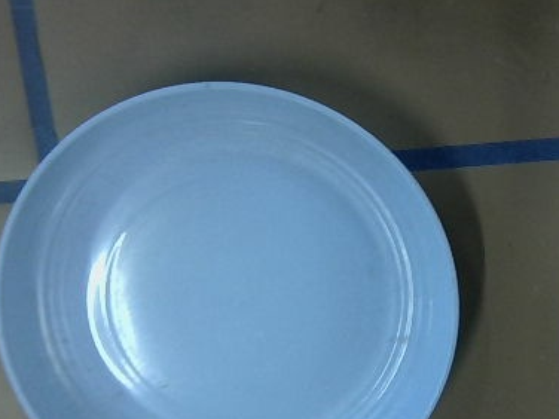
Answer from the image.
Q: what is distance of the spot at pixel (480, 355) to the camera
In meters, please. Tell me briefly.
A: Estimated at 0.318 meters.
Q: Let me know whether the spot at pixel (72, 210) is farther from the camera than 0.4 meters. (yes/no)
A: No.
Q: Distance from the spot at pixel (418, 406) to the spot at pixel (366, 33), in meters? Answer in a sentence.
A: It comes to 0.167 meters.
Q: How far is the spot at pixel (366, 33) from where the picture was taken, in meters? Answer in a sentence.
A: The spot at pixel (366, 33) sits about 0.294 meters away.
